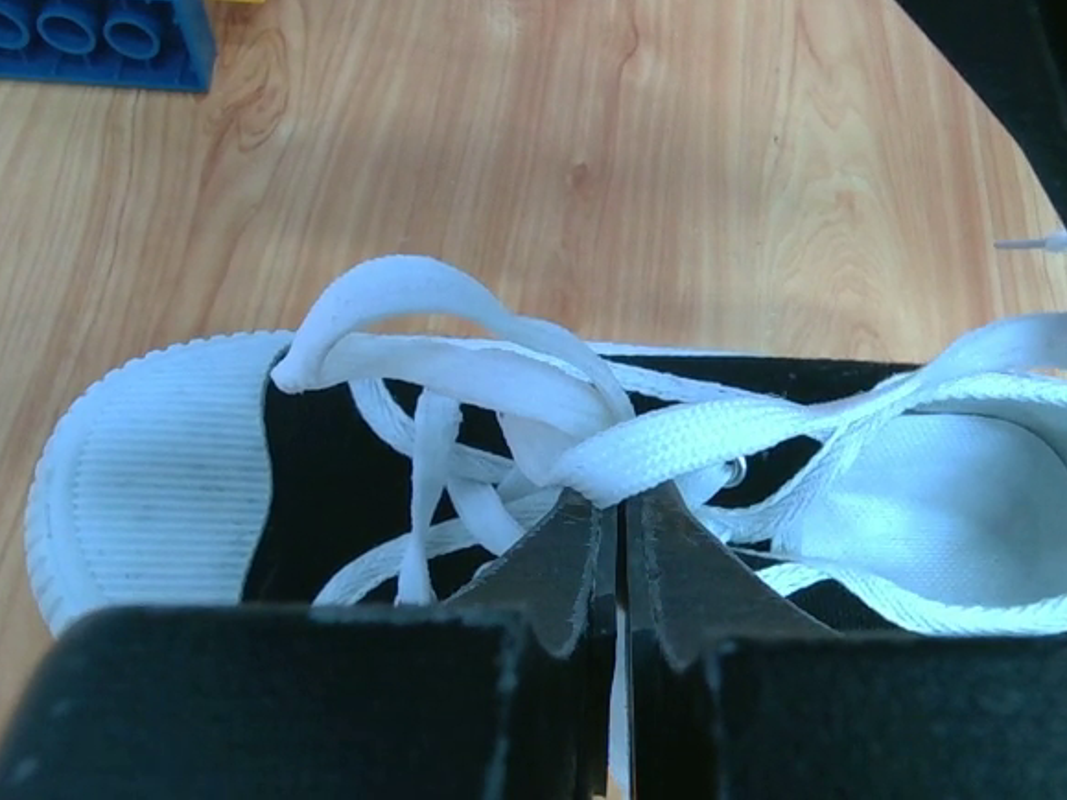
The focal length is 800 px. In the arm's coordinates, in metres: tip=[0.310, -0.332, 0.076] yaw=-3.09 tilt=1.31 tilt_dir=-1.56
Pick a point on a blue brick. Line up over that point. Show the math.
Blue brick: at (45, 8)
Going straight down, the gripper lands at: (624, 458)
Offset right in the picture ≈ -0.151 m
Offset up in the picture ≈ 0.124 m
Picture right, in the arm's axes = (cos(yaw), sin(yaw)) = (cos(-3.09), sin(-3.09)) = (-0.999, -0.052)
Picture up, in the arm's axes = (-sin(yaw), cos(yaw)) = (0.052, -0.999)
Move = offset right × picture right + offset up × picture up = -0.151 × (-0.999, -0.052) + 0.124 × (0.052, -0.999) = (0.157, -0.116) m
New position = tip + move = (0.310, -0.332) + (0.157, -0.116) = (0.467, -0.448) m
Length of the move = √(0.157² + (-0.116)²) = 0.195 m
Lined up to begin with (within 0.02 m)? 0.195 ≥ 0.02, so no
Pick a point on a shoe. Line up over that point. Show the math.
Shoe: at (961, 494)
Going straight down, the gripper lands at: (624, 458)
Offset right in the picture ≈ 0.080 m
Offset up in the picture ≈ 0.002 m
Picture right, in the arm's axes = (cos(yaw), sin(yaw)) = (cos(-3.09), sin(-3.09)) = (-0.999, -0.052)
Picture up, in the arm's axes = (-sin(yaw), cos(yaw)) = (0.052, -0.999)
Move = offset right × picture right + offset up × picture up = 0.080 × (-0.999, -0.052) + 0.002 × (0.052, -0.999) = (-0.080, -0.006) m
New position = tip + move = (0.310, -0.332) + (-0.080, -0.006) = (0.230, -0.338) m
Length of the move = √((-0.080)² + (-0.006)²) = 0.080 m
Lined up to begin with (within 0.02 m)? 0.080 ≥ 0.02, so no
